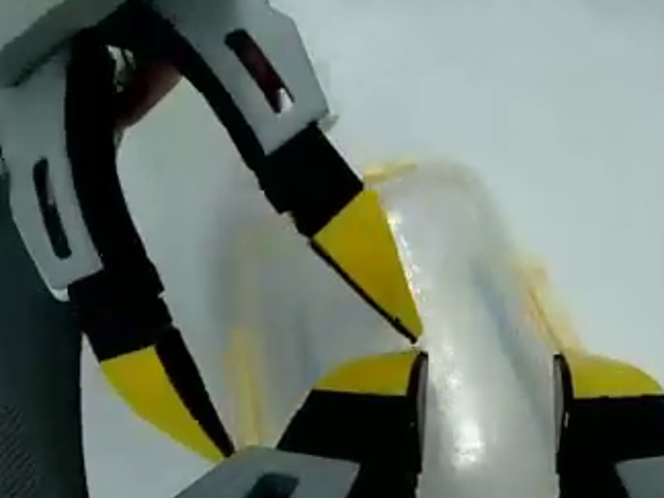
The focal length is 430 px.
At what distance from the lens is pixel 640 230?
20.4 cm

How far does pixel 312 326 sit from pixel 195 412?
11.7 cm

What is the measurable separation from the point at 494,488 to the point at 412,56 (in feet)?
1.053

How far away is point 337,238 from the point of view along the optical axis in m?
0.118

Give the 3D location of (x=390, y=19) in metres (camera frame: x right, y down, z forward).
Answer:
(0.047, -0.220, 0.379)

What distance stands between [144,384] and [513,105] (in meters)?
0.285

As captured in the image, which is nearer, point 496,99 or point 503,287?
point 503,287

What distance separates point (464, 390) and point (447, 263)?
7.1cm

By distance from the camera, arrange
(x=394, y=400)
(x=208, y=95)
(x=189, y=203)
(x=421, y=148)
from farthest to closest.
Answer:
1. (x=189, y=203)
2. (x=421, y=148)
3. (x=208, y=95)
4. (x=394, y=400)

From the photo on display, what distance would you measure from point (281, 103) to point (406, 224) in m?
0.152

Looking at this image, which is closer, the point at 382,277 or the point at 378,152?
the point at 382,277

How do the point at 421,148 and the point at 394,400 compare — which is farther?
the point at 421,148

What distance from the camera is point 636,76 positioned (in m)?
0.264

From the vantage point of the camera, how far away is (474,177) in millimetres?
256

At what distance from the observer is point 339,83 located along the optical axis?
0.338 meters

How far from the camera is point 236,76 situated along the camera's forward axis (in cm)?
10.8

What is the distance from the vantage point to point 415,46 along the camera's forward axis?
34.4 centimetres

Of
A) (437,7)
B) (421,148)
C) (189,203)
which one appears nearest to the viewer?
(421,148)

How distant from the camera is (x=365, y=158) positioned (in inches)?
11.25

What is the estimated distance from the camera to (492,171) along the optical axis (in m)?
0.254

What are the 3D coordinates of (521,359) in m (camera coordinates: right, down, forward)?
(0.087, 0.057, 0.194)

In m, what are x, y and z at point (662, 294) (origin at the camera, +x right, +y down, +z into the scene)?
(0.170, 0.032, 0.182)

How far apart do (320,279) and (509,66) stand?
224mm
